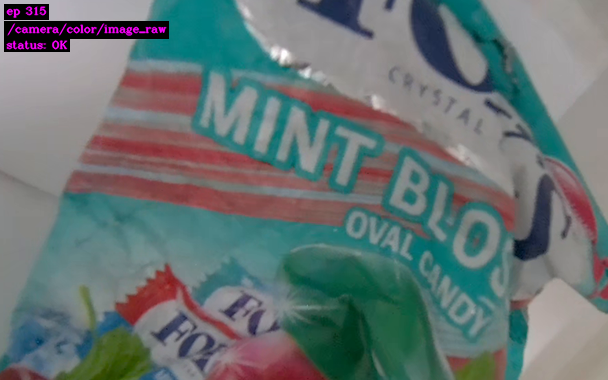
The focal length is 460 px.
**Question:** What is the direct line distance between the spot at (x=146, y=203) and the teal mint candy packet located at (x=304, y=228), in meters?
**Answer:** 0.029

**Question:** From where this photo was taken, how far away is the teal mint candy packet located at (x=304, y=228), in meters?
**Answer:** 0.093

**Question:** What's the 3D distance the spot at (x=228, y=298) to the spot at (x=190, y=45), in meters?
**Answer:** 0.044

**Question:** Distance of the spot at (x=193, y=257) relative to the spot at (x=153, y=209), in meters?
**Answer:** 0.011

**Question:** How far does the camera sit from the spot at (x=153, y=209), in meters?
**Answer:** 0.096

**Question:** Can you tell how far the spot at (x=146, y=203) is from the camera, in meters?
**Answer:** 0.097

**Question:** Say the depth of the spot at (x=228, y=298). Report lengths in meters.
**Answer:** 0.097

